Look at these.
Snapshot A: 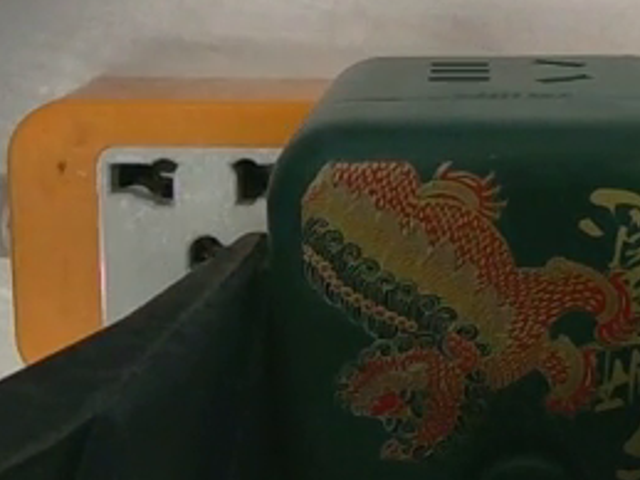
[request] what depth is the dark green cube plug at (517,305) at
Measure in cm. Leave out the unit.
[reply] 11.5
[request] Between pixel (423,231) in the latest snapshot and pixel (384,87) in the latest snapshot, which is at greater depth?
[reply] pixel (384,87) in the latest snapshot
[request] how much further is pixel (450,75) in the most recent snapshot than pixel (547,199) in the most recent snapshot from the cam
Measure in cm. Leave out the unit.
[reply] 3.2
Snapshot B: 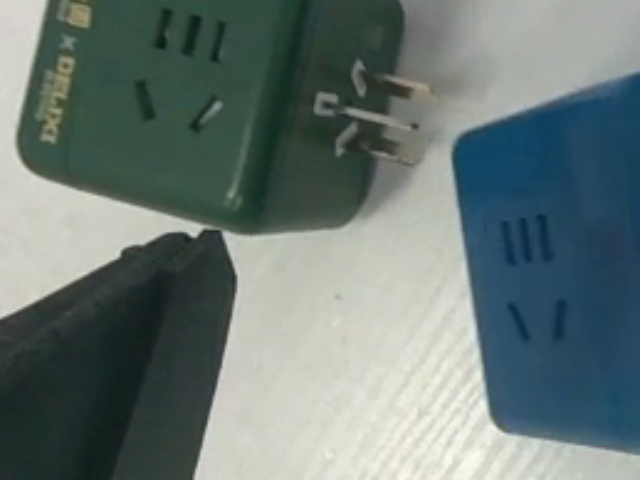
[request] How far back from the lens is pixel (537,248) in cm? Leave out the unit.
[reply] 17.8
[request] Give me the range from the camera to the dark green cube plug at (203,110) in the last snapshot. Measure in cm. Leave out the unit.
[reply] 21.4
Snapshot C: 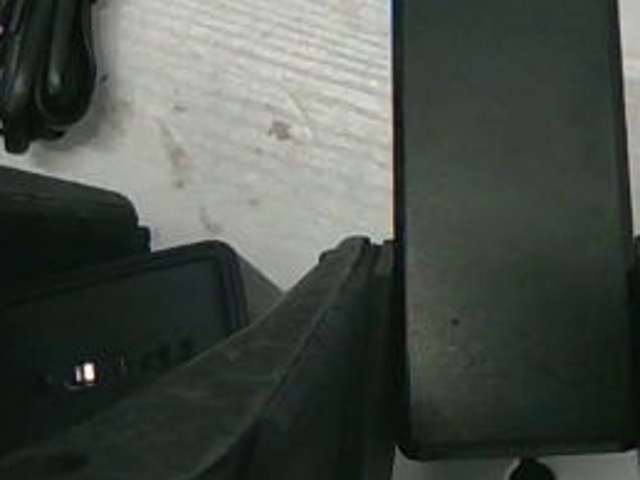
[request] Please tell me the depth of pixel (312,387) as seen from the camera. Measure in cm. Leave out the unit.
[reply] 9.4
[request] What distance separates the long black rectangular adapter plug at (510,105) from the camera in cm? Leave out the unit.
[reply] 13.2
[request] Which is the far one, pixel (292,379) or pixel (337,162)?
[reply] pixel (337,162)
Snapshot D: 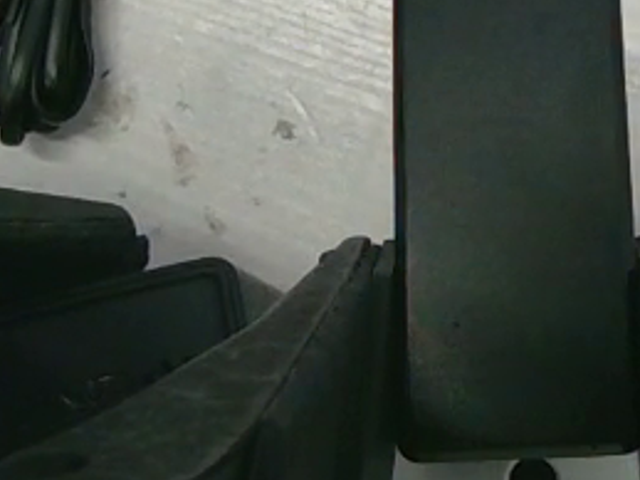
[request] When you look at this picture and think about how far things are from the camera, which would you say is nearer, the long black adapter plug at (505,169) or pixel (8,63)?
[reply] long black adapter plug at (505,169)
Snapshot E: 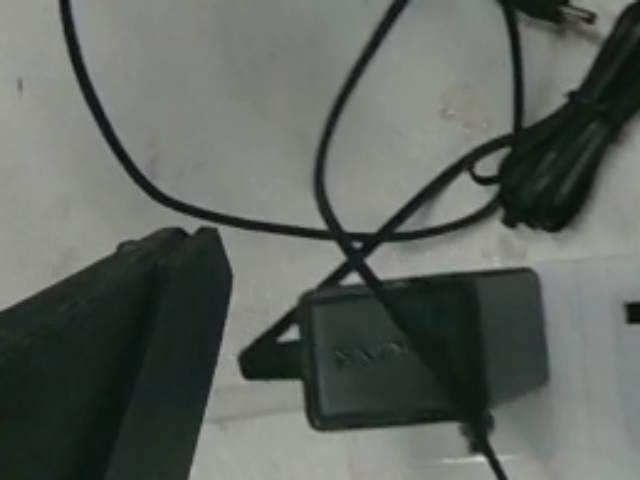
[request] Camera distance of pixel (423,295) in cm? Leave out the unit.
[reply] 19.4
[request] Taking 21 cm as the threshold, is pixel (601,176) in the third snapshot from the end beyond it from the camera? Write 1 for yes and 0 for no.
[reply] 0
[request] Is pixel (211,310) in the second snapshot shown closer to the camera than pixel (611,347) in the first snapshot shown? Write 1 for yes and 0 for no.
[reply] 0
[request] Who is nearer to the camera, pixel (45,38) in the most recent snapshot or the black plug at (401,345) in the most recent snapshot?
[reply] black plug at (401,345) in the most recent snapshot
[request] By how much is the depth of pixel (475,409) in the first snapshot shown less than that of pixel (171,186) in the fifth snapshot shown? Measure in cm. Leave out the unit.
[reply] 19.1
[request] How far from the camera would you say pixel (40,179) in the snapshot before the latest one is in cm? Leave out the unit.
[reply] 22.3
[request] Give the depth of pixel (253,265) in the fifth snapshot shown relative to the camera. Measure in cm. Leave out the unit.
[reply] 29.7
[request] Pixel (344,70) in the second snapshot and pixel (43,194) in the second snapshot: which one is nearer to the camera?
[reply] pixel (344,70) in the second snapshot
